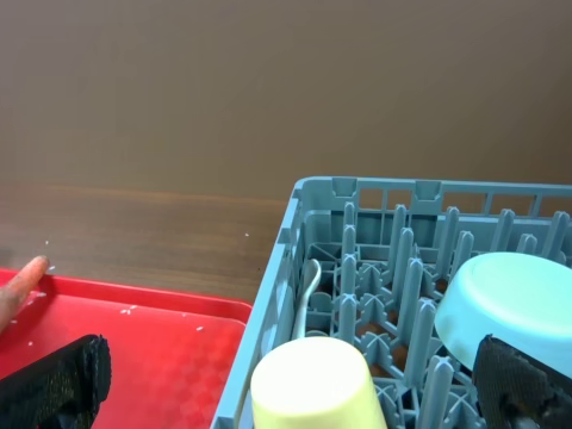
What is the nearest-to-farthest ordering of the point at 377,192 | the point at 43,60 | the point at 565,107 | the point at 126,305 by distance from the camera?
the point at 126,305
the point at 377,192
the point at 565,107
the point at 43,60

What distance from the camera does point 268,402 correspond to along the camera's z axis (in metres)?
0.168

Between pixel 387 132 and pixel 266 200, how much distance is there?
22.2 cm

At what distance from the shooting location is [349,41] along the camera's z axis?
529 millimetres

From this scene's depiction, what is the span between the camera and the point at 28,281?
1.301ft

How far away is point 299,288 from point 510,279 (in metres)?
0.185

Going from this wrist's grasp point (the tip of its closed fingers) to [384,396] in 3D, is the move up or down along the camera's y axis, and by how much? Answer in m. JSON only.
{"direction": "down", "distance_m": 0.091}

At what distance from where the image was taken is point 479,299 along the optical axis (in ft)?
0.854

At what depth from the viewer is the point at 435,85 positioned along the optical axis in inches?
20.81

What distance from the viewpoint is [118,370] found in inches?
12.79

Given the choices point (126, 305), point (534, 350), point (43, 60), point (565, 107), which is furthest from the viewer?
point (43, 60)

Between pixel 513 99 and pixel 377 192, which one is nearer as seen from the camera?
pixel 377 192

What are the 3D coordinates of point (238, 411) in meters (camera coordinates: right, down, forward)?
(-0.022, 0.094, 0.183)

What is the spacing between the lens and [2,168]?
752 millimetres

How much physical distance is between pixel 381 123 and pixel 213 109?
0.261 meters

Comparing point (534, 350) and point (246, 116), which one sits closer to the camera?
point (534, 350)

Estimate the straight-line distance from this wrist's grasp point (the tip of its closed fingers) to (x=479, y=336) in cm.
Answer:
21.1

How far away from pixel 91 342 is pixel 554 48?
60.1cm

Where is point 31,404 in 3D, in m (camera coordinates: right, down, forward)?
(-0.045, 0.034, 0.068)

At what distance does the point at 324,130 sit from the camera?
0.587 meters

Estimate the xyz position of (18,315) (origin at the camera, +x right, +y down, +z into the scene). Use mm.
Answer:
(-271, 102, 391)

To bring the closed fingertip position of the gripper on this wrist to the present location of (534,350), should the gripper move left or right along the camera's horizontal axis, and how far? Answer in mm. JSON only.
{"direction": "right", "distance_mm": 152}

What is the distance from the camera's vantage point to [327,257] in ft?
1.486

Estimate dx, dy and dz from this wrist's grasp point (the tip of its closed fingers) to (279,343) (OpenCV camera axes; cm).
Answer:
(-0.6, 5.9, 18.6)

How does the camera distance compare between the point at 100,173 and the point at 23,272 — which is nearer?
the point at 23,272

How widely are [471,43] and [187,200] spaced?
1.580 feet

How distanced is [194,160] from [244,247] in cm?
22.0
